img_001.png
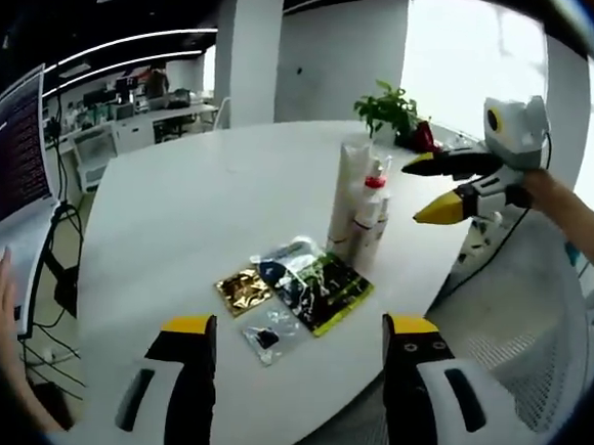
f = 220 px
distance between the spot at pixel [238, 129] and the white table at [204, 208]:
80.3 cm
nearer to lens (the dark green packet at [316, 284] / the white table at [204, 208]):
the dark green packet
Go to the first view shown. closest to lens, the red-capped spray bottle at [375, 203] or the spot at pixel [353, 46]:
the red-capped spray bottle at [375, 203]
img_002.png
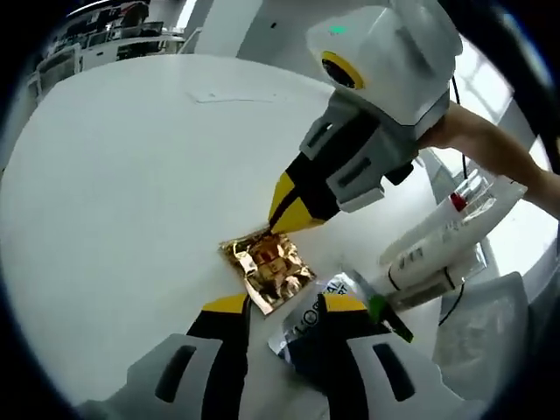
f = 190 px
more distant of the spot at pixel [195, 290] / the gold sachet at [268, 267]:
the gold sachet at [268, 267]
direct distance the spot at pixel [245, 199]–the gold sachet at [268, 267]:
7.1 cm
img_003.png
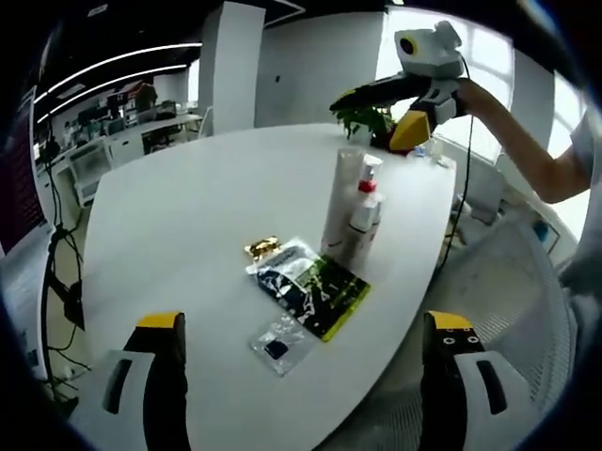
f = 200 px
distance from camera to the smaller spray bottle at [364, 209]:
25.9 cm
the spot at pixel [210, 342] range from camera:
19.5 cm
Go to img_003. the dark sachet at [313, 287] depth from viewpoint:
28.2 cm
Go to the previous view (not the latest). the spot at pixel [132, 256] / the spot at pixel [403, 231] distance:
38.5 cm
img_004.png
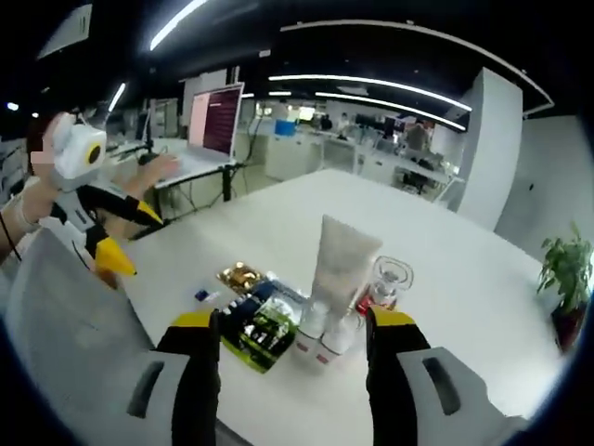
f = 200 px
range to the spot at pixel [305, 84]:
451.8 cm
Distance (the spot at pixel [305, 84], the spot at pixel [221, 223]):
564.6 cm
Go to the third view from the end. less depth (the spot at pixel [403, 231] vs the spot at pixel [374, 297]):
the spot at pixel [374, 297]
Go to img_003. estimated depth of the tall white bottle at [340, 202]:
26.6 cm
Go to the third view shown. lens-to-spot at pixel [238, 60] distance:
198.0 cm
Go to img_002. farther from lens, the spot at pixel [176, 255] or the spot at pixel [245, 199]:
the spot at pixel [245, 199]
